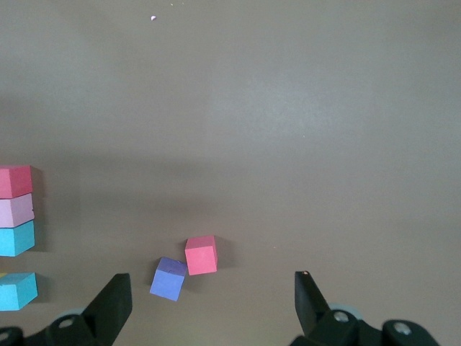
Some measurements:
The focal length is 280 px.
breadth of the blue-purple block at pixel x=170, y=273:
5.9 cm.
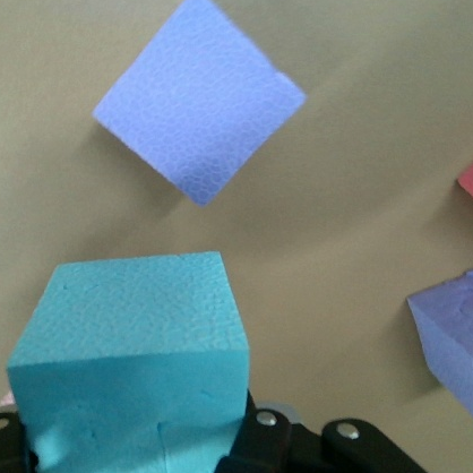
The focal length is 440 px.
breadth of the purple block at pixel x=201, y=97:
5.6 cm.
